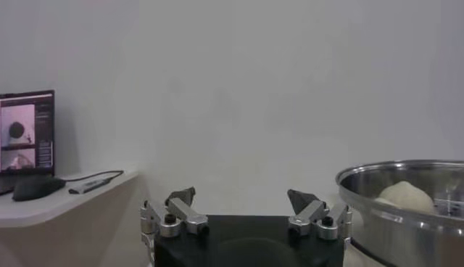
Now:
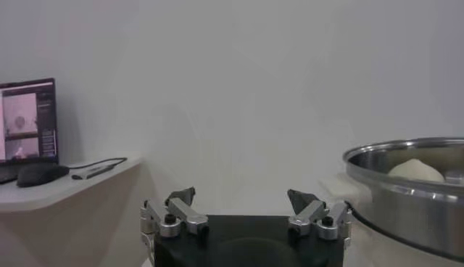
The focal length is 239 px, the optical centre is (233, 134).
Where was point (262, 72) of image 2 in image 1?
[259, 89]
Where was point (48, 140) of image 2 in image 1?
[45, 151]
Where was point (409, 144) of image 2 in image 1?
[399, 166]
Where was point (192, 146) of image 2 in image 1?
[189, 160]
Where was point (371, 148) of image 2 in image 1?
[363, 169]
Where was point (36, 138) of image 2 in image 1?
[33, 149]
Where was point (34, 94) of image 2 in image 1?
[32, 105]
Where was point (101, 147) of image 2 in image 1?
[98, 159]
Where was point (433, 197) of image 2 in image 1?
[421, 226]
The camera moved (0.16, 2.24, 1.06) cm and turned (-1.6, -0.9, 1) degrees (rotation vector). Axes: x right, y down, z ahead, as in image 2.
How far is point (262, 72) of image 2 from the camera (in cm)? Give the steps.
Same point in image 1: (259, 89)
Lens distortion: small
Corrected for the turn = (259, 89) rotated by (1.6, 0.9, -1) degrees = (262, 81)
Parallax in y = 81 - 72 = 9 px, too small to triangulate
Depth: about 64.9 cm
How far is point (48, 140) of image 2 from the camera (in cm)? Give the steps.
Same point in image 1: (45, 151)
Lens distortion: small
Corrected for the turn = (45, 151) rotated by (1.6, 0.9, -1) degrees = (52, 147)
Parallax in y = 147 - 140 = 7 px, too small to triangulate
Depth: about 67.6 cm
